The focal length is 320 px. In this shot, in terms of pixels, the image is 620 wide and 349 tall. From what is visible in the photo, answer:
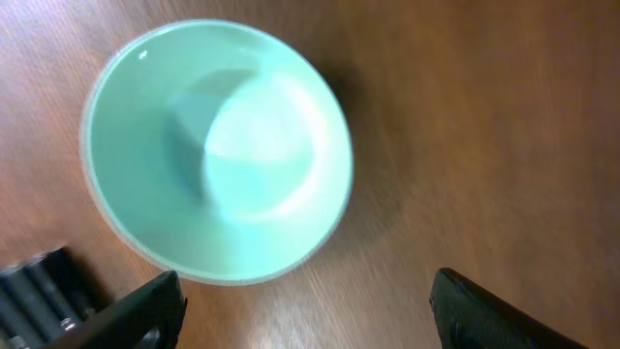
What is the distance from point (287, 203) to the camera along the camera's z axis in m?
0.18

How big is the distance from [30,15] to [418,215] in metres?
0.24

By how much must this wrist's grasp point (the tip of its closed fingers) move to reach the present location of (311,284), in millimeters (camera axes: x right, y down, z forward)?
(1, 37, 110)

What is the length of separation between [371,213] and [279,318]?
98 millimetres

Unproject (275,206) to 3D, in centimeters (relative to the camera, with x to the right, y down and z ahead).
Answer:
(-2.1, 1.8, 18.5)

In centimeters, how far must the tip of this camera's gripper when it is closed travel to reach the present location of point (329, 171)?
7.8

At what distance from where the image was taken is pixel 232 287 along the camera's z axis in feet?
0.69

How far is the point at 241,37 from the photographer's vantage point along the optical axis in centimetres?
13.7

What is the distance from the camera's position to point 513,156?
0.573 ft

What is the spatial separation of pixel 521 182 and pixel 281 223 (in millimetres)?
140

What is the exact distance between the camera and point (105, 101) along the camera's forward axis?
0.14 meters

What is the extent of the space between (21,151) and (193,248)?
0.12 meters

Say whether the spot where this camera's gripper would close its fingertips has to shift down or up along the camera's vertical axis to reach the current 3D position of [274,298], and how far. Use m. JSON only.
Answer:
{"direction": "down", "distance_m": 0.048}

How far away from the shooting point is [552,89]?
163 mm

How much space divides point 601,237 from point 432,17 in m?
0.17

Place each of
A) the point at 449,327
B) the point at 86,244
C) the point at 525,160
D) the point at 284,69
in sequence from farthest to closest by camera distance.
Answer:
the point at 86,244 > the point at 525,160 > the point at 284,69 > the point at 449,327

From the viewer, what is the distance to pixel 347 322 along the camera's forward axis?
213mm

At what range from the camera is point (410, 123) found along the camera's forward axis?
0.563ft

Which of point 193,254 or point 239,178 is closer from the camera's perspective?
point 193,254

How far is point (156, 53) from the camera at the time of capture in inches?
5.47

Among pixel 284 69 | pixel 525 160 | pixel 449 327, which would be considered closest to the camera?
pixel 449 327

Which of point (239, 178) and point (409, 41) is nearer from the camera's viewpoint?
point (409, 41)

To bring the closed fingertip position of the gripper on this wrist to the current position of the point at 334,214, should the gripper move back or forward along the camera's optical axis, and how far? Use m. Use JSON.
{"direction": "forward", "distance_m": 0.058}

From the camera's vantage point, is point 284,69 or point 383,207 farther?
point 383,207

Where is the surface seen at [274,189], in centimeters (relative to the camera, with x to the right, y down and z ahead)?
(-2.1, 0.8, 18.3)

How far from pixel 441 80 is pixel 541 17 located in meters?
0.05

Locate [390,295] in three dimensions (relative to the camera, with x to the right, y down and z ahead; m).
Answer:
(0.052, 0.078, 0.205)
